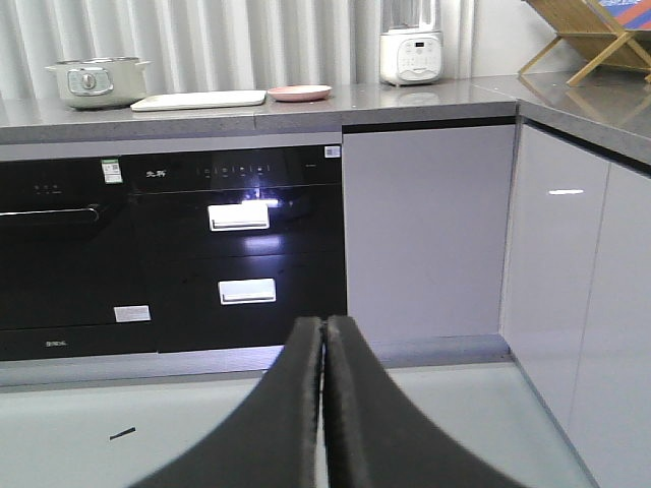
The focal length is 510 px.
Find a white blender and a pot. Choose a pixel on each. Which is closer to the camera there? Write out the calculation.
White blender: at (412, 36), depth ≈ 163.3 cm
Pot: at (96, 81), depth ≈ 142.5 cm
Compare the depths: 142.5 < 163.3
Closer: pot
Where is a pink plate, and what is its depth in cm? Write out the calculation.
Position in the image: (299, 92)
Opposite edges: (269, 93), (329, 93)
Size in the image = 329 - 269 = 60 px
True size ≈ 17.7 cm
Distance = focal length · true size / size in the image = 510 · 17.7 / 60 = 150.4 cm
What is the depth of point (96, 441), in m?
1.375
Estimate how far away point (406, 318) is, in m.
1.548
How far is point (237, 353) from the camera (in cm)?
158.2
